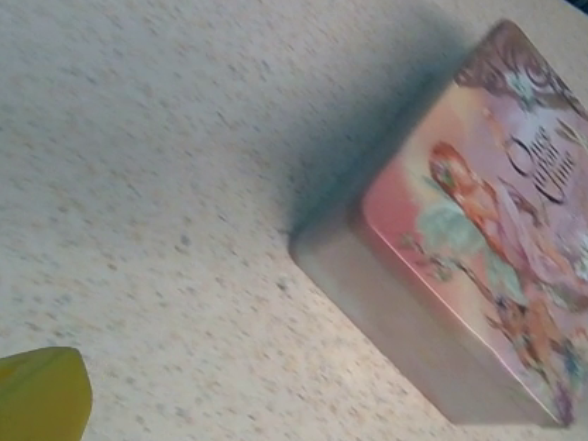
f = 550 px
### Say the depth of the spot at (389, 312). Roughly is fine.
~12 in

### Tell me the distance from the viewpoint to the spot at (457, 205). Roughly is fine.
~12 in

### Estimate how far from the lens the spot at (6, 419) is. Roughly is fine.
~3 in

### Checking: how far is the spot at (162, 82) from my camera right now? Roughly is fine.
~13 in

